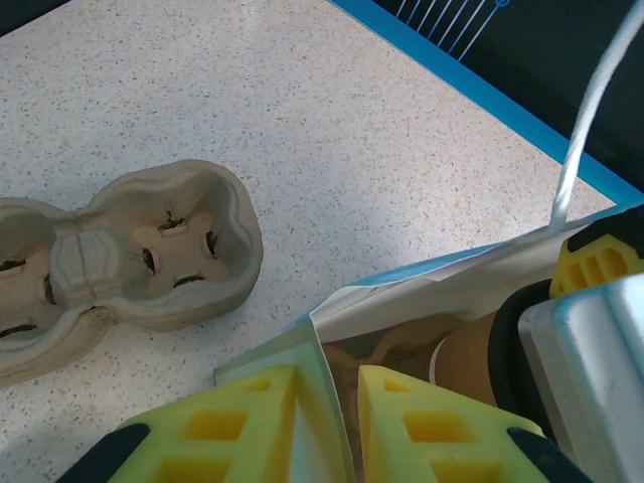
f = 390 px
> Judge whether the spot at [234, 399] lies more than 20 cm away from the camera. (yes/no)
No.
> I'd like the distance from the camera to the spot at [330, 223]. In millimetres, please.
397 mm.
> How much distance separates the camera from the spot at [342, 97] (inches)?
18.5 in.
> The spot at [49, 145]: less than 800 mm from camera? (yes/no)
Yes.
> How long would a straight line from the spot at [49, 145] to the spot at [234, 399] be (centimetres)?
38.5 cm.
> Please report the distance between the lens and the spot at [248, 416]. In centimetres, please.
6.7 cm.
